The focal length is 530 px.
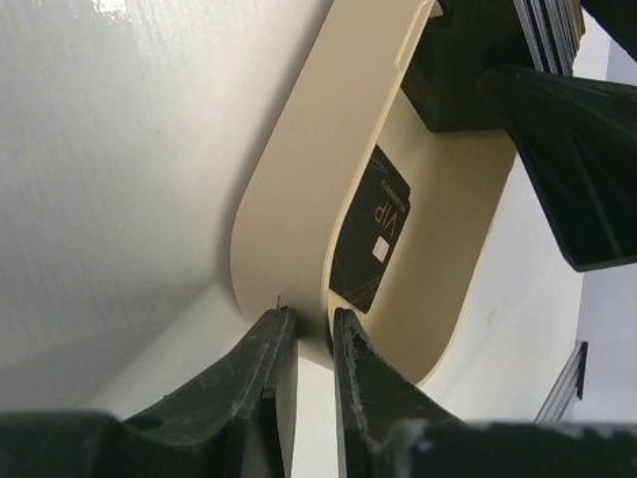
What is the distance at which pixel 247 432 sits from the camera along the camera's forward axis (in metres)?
0.07

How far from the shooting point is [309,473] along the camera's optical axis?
0.745ft

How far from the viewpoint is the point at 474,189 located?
0.22 meters

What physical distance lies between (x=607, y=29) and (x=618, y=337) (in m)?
0.57

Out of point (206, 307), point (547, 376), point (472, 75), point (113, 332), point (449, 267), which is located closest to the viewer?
point (113, 332)

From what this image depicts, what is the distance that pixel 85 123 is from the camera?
0.407ft

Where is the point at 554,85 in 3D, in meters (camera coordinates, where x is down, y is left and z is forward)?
(-0.050, -0.076, 0.171)

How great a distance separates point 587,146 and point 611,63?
45.4 cm

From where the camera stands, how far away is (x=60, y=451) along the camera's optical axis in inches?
1.30

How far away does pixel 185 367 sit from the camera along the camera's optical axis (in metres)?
0.16

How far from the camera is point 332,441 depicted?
9.30 inches

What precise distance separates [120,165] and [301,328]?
0.203 feet

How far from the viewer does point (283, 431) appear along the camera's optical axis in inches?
4.46

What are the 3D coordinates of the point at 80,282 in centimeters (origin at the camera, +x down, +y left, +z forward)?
(1.1, 5.8, 13.0)

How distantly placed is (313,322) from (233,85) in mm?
71

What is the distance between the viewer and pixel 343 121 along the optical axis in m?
0.15

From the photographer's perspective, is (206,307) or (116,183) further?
(206,307)

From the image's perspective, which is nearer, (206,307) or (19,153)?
(19,153)

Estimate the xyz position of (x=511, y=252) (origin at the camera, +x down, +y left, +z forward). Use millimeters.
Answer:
(9, -138, 380)

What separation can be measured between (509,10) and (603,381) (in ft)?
2.28

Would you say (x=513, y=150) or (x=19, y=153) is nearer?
(x=19, y=153)

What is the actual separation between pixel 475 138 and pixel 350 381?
16.5 centimetres

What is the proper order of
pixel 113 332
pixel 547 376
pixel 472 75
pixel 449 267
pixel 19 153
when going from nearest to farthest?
pixel 19 153, pixel 113 332, pixel 472 75, pixel 449 267, pixel 547 376
